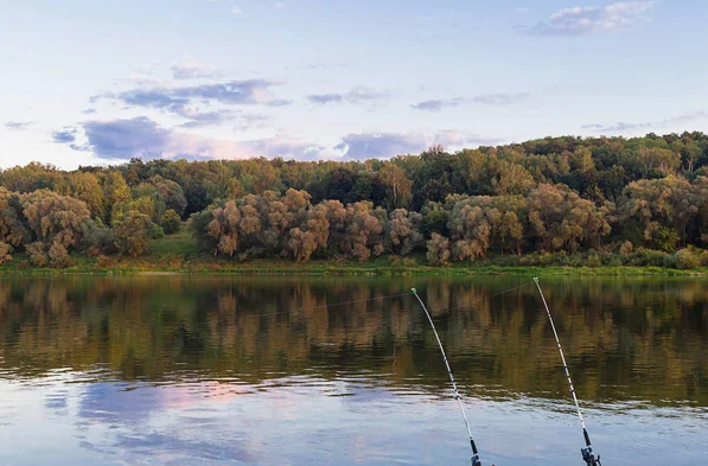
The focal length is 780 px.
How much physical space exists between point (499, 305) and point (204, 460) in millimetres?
38264

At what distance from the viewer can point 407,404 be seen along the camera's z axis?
70.9 ft

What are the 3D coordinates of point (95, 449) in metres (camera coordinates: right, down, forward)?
(-5.81, 4.88, 17.54)

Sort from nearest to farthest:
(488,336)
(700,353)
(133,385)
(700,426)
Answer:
(700,426) < (133,385) < (700,353) < (488,336)

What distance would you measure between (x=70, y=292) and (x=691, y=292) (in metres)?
50.5

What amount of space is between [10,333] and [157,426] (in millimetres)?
21334

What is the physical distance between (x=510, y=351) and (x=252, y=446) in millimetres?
16218

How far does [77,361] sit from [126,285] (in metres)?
48.5

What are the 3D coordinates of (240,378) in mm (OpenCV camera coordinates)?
(-3750, 4807, 25706)

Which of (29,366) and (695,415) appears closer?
(695,415)

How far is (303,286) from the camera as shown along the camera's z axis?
7463 centimetres

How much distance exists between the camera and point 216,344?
112 ft

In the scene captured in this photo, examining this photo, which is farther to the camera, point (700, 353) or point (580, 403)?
point (700, 353)

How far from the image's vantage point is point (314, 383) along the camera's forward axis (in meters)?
24.7

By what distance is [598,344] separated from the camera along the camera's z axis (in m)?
33.1

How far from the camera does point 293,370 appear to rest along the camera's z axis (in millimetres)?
27236

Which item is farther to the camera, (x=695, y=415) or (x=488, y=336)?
(x=488, y=336)

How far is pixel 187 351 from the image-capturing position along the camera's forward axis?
105 ft

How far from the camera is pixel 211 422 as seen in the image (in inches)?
778

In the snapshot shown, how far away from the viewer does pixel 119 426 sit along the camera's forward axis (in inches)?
768

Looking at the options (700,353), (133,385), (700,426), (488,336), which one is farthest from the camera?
(488,336)

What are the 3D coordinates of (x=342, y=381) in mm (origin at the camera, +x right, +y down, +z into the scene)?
(-382, 4781, 25156)

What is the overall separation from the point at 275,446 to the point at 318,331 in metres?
20.9
